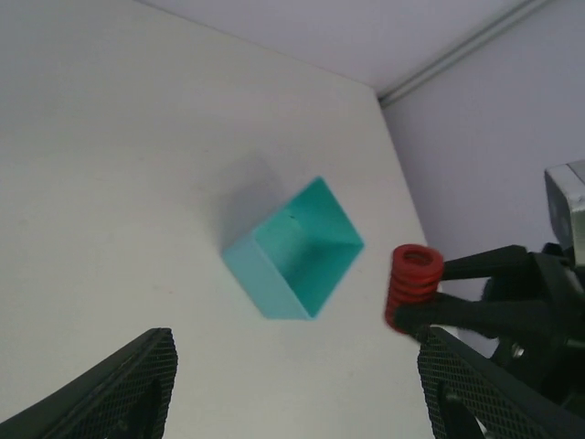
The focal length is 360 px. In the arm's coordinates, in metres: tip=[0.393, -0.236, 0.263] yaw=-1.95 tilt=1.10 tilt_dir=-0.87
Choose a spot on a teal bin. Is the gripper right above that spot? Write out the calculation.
Teal bin: at (289, 264)
Spot straight below the gripper: (65, 384)
Gap right in the image ≈ 0.214 m
Gap up in the image ≈ 0.141 m
Image right, in the arm's axes = (cos(yaw), sin(yaw)) = (cos(-1.95), sin(-1.95)) = (-0.370, -0.929)
Image up, in the arm's axes = (-sin(yaw), cos(yaw)) = (0.929, -0.370)
Move = gap right · image right + gap up · image up = 0.214 · (-0.370, -0.929) + 0.141 · (0.929, -0.370) = (0.052, -0.251) m
New position = tip + move = (0.393, -0.236) + (0.052, -0.251) = (0.445, -0.487) m
Distance to move = √(0.052² + (-0.251)²) = 0.256 m
Lined up (within 0.02 m)? 0.256 ≥ 0.02, so no
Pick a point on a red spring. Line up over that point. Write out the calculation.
Red spring: at (417, 264)
Spot straight below the gripper: (65, 384)
Gap right in the image ≈ 0.122 m
Gap up in the image ≈ 0.061 m
Image right, in the arm's axes = (cos(yaw), sin(yaw)) = (cos(-1.95), sin(-1.95)) = (-0.370, -0.929)
Image up, in the arm's axes = (-sin(yaw), cos(yaw)) = (0.929, -0.370)
Move = gap right · image right + gap up · image up = 0.122 · (-0.370, -0.929) + 0.061 · (0.929, -0.370) = (0.012, -0.136) m
New position = tip + move = (0.393, -0.236) + (0.012, -0.136) = (0.405, -0.372) m
Distance to move = √(0.012² + (-0.136)²) = 0.137 m
Lined up before the move (within 0.02 m)? 0.137 ≥ 0.02, so no
